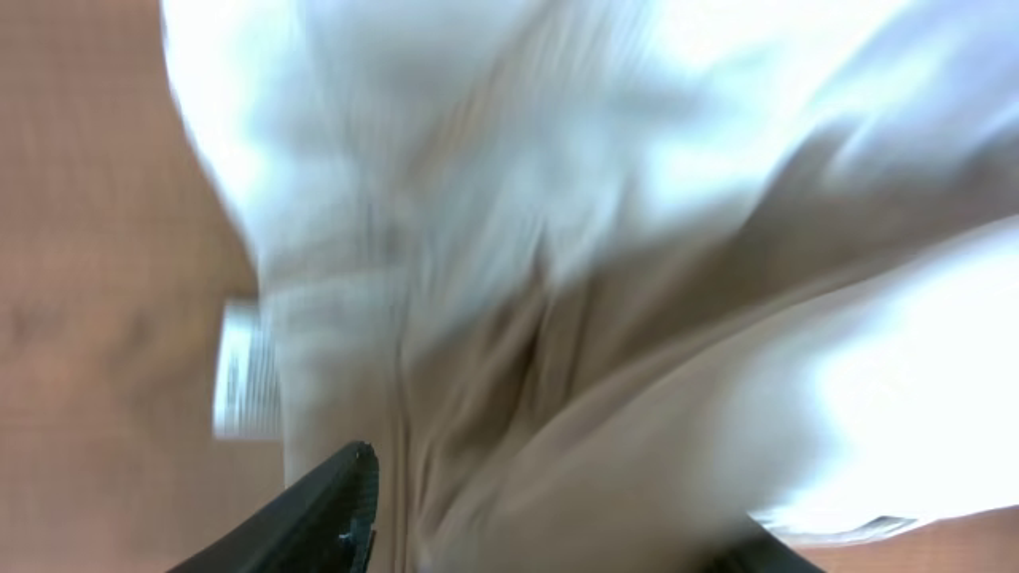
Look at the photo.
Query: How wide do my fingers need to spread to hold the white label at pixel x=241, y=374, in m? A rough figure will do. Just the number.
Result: 0.02
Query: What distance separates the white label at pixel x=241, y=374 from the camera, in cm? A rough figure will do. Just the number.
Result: 18
